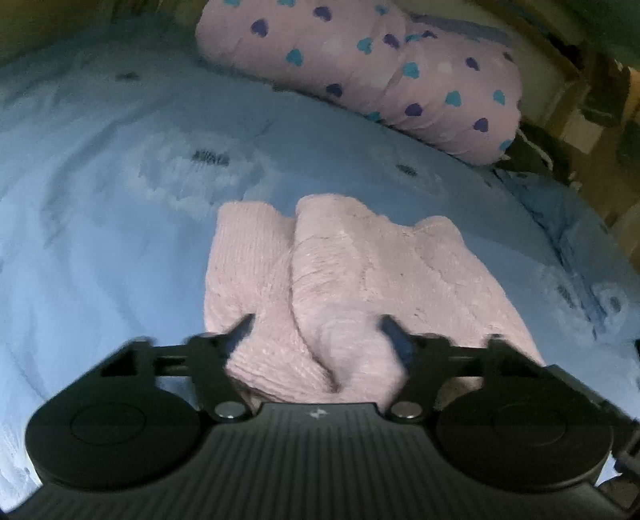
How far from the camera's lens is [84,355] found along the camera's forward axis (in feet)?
0.398

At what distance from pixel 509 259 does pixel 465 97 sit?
424mm

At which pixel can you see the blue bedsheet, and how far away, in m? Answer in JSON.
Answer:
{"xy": [119, 199], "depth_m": 0.213}

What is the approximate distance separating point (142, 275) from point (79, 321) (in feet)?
0.181

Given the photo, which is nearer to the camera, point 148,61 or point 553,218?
point 148,61

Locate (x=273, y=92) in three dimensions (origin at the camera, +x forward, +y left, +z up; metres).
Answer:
(0.585, 0.104, 0.344)

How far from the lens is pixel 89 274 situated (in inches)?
6.16

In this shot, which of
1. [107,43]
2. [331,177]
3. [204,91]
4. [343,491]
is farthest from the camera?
[107,43]

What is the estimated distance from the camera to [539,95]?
3.166 ft

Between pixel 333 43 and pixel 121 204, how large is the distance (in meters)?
0.551

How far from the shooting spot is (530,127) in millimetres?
948

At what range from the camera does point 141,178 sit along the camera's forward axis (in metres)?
0.241

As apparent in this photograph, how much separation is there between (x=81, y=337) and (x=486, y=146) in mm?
836

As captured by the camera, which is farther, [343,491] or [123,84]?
[123,84]

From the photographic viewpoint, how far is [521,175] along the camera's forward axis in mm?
795

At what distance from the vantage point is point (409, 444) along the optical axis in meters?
0.048

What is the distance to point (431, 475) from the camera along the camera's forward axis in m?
0.039

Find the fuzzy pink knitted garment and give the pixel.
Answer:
[352, 280]

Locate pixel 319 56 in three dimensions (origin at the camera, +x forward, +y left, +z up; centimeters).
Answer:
(54.7, 0.2, 41.7)
